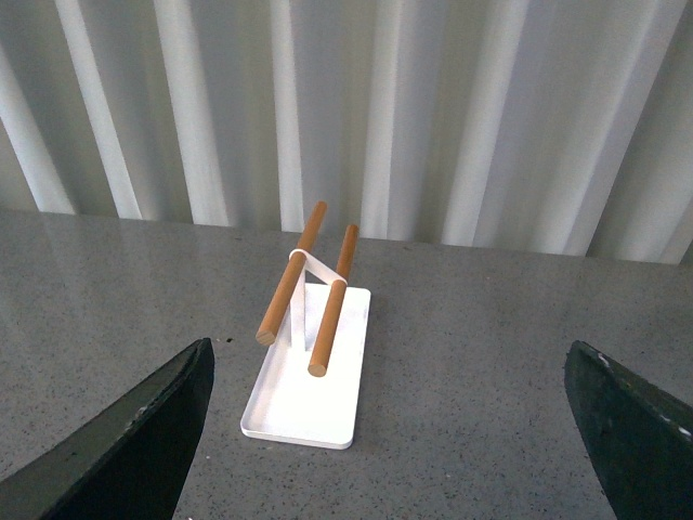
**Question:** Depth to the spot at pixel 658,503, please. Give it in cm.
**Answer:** ~7.4 cm

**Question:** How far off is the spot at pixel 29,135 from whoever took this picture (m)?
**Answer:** ~0.684 m

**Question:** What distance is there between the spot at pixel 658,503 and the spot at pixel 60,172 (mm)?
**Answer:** ~873 mm

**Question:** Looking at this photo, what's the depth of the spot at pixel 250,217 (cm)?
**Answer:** ~76.9 cm

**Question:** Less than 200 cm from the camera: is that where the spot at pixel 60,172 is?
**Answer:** Yes

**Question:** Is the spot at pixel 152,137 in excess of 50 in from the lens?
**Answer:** No

